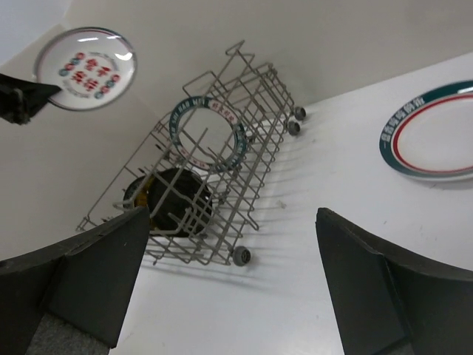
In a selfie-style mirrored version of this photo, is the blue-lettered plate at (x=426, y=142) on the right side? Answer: no
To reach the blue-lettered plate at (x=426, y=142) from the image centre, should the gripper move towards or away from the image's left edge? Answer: away from
